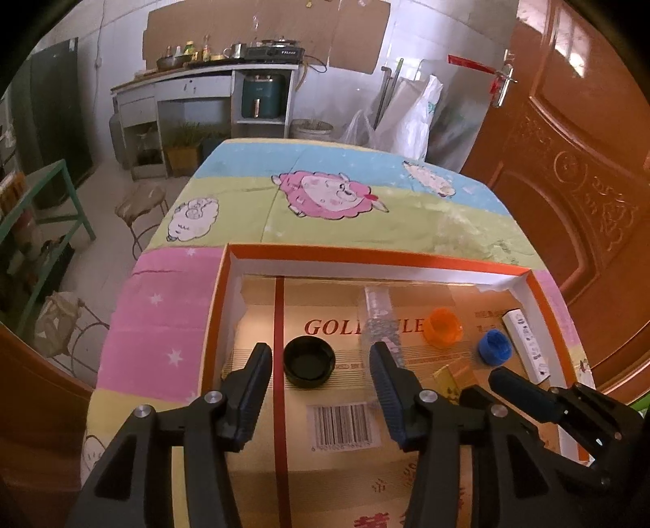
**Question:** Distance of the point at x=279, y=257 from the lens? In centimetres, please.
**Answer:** Roughly 17.1 centimetres.

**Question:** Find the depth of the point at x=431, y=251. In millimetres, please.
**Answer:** The point at x=431, y=251 sits about 238 millimetres away.

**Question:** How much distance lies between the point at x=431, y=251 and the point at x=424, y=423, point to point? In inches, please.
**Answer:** Roughly 8.0 inches.

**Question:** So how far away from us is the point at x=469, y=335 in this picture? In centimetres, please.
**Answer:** The point at x=469, y=335 sits about 17.7 centimetres away.

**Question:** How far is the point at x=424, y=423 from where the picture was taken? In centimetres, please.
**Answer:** The camera is 6.7 centimetres from the point at x=424, y=423.

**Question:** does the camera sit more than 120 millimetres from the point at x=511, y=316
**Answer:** yes

